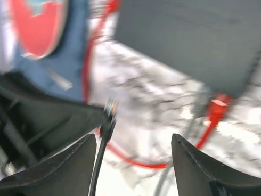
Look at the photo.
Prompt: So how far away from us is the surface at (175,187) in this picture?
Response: around 24.6 centimetres

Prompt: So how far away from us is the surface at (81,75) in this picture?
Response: around 33.0 centimetres

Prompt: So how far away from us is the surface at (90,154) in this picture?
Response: around 13.0 centimetres

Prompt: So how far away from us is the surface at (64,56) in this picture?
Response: around 35.4 centimetres

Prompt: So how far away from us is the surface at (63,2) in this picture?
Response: around 30.4 centimetres

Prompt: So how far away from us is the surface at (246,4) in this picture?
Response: around 14.8 centimetres

